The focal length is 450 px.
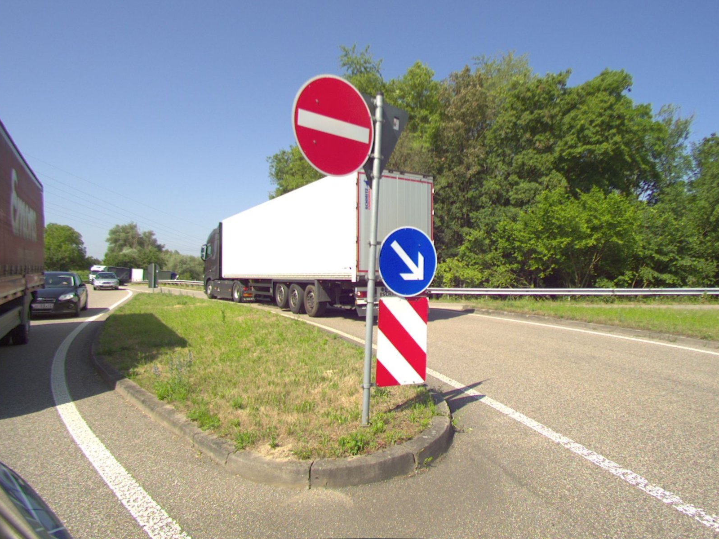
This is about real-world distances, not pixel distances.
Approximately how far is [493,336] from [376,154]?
6983mm

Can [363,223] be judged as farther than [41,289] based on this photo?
No

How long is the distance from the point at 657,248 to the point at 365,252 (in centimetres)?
2323

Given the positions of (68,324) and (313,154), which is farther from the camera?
(68,324)

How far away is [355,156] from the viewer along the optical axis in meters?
3.72

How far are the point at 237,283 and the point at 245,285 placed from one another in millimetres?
2517

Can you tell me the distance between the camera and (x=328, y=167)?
11.4 ft

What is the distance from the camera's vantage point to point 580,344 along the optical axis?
27.8ft

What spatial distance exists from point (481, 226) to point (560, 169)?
7.46m

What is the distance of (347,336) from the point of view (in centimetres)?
980

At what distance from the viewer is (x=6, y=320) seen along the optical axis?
7601 millimetres

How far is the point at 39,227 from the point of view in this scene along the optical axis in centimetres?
1102

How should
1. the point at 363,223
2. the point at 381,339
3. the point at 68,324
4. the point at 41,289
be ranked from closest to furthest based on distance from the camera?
the point at 381,339 → the point at 363,223 → the point at 41,289 → the point at 68,324

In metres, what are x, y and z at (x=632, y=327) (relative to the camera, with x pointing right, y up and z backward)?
(6.25, -1.28, -10.04)

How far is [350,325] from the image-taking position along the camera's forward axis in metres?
11.9

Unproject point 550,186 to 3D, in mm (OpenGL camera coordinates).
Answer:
(13512, 5725, -31120)

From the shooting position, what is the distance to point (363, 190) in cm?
1088

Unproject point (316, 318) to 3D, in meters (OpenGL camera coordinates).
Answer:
(-1.30, -1.46, -13.83)

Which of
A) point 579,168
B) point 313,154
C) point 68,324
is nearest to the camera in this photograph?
point 313,154

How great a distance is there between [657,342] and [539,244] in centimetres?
1853

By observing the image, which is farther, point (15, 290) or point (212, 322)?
point (212, 322)

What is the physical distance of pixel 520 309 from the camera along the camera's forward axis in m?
14.2

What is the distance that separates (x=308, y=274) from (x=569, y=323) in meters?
7.55
